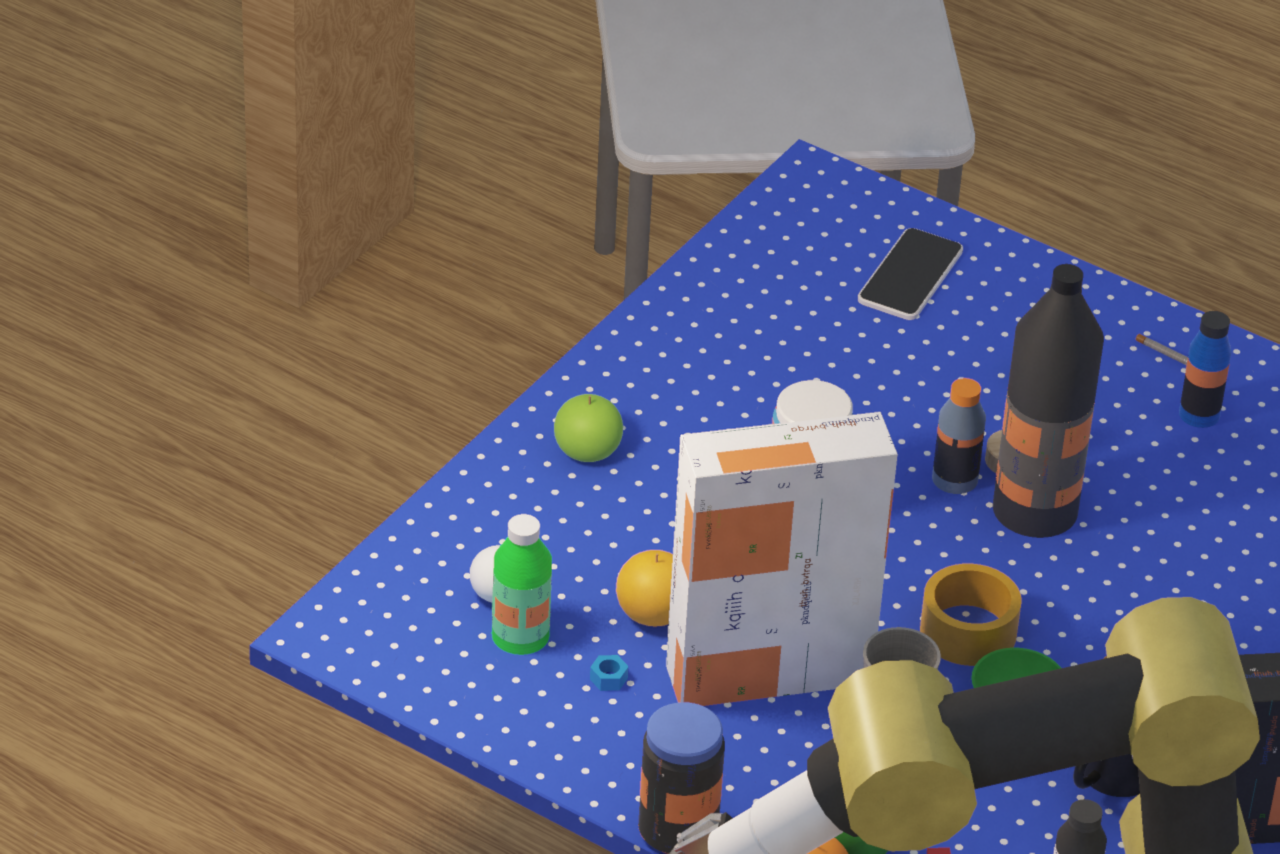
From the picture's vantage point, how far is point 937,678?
3532mm

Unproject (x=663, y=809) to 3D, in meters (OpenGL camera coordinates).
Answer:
(0.022, -0.353, -3.850)

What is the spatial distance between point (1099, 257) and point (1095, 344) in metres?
1.565

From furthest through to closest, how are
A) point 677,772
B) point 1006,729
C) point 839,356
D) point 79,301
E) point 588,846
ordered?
point 79,301, point 588,846, point 839,356, point 677,772, point 1006,729

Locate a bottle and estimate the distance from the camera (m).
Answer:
(521, 589), 4.027 m

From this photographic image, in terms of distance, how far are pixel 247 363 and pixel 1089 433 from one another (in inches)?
61.33

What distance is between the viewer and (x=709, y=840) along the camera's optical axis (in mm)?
3601

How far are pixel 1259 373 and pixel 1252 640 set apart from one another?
0.415 meters

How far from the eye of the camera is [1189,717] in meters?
3.483

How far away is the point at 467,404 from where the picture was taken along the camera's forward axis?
5.368 meters

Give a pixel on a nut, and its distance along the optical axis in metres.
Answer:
(609,666), 4.067 metres

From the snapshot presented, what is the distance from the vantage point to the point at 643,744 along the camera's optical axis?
3837 mm

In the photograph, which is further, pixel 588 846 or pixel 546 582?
pixel 588 846

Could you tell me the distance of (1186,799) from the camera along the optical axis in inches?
140.83

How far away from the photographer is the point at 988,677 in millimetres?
4074

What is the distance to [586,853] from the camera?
4.786 m

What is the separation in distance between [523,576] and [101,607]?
1.175 metres

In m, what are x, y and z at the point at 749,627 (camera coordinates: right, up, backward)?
(0.105, -0.192, -3.984)

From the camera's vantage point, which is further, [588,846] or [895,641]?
[588,846]
